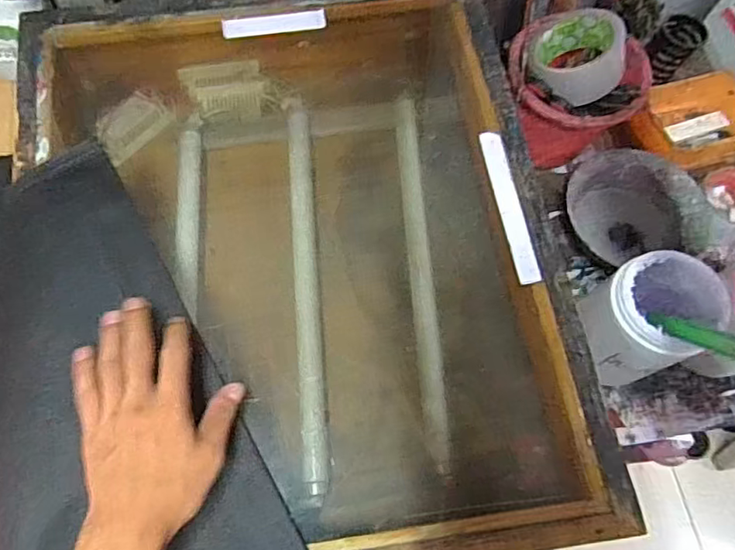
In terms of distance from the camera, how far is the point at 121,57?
0.666 meters

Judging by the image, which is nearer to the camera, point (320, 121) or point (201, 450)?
point (201, 450)

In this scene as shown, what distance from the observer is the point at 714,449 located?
139.7 cm

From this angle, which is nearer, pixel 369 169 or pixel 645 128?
pixel 369 169

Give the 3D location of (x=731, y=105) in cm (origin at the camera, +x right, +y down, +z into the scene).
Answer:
(45.3, -21.2, 79.2)

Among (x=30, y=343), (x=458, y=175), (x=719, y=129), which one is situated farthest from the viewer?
(x=719, y=129)

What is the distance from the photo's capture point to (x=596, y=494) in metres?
0.483

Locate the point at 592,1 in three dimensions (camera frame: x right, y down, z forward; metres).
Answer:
(0.275, -0.340, 0.771)

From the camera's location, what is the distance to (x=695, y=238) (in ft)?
2.339

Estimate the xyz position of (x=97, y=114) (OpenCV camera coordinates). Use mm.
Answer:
(-331, -195, 675)

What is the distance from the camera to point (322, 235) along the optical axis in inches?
26.55

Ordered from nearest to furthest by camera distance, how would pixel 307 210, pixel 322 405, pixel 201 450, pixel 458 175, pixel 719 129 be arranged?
1. pixel 201 450
2. pixel 322 405
3. pixel 307 210
4. pixel 458 175
5. pixel 719 129

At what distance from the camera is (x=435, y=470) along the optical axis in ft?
1.841

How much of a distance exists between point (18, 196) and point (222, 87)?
0.902 feet

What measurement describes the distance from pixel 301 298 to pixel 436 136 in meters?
0.287

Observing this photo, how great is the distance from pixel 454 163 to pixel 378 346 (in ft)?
0.826

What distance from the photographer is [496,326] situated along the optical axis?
64.6 centimetres

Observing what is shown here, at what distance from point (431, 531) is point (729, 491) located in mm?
1270

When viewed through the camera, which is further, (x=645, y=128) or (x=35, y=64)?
(x=645, y=128)

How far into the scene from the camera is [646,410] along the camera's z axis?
26.02 inches

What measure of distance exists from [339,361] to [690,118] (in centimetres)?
57.5

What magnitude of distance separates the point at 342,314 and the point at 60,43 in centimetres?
42.0

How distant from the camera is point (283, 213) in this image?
0.680 m
